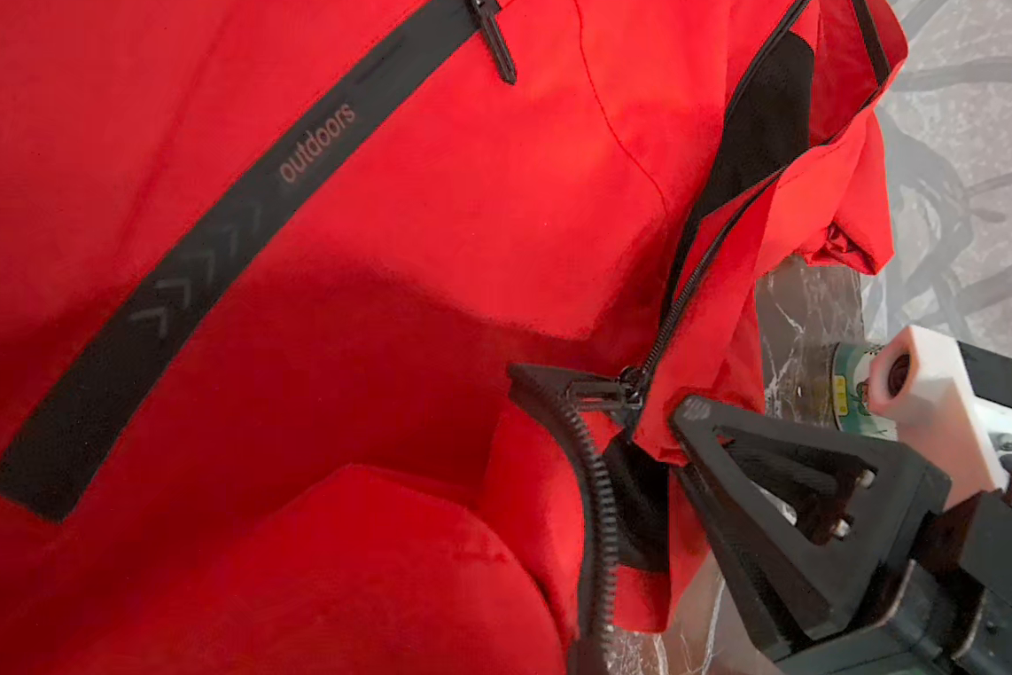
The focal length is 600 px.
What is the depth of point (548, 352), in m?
0.229
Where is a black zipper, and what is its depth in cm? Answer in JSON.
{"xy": [43, 473], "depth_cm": 11.3}
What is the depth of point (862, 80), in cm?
37.8
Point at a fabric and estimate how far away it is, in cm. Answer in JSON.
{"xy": [43, 11], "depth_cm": 10.9}
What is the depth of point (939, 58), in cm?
65.0
